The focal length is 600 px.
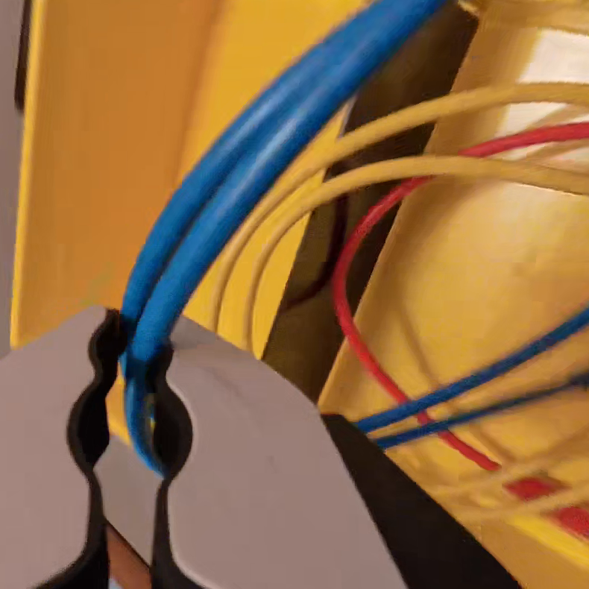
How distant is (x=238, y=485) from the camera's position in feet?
0.261

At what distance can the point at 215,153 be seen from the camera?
98mm

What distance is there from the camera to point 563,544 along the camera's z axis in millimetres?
280

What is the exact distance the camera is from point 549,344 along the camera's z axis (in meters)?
0.239

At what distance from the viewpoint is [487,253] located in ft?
0.917

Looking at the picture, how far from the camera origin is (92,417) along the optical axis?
9.2cm

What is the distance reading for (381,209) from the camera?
25.3cm
